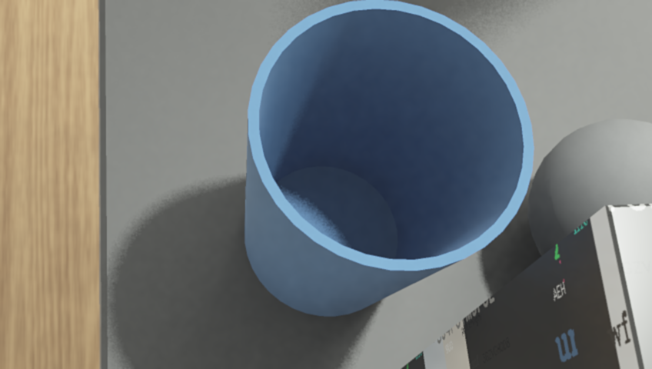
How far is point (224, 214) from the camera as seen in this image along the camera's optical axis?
0.398 meters

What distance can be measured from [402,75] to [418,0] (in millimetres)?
99

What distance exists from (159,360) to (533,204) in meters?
0.137

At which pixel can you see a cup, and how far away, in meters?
[378,154], 0.394 meters

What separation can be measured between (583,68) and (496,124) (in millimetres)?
128

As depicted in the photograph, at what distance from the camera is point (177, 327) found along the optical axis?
381mm

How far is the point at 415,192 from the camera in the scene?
15.29 inches

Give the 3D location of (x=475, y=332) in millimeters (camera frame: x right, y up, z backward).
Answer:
(41, -41, -315)

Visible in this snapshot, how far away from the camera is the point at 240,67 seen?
42.0 centimetres

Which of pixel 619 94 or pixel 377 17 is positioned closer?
pixel 377 17

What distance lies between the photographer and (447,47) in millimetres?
337

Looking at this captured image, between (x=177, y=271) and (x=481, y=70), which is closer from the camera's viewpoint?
(x=481, y=70)

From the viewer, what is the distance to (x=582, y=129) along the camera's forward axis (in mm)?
390

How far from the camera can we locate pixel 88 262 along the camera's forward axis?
1.269 meters

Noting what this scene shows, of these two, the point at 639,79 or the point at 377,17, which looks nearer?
the point at 377,17

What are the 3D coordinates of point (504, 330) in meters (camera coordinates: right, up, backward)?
(0.046, -0.038, -0.294)

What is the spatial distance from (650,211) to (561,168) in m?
0.142

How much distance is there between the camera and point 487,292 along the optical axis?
40.8 cm
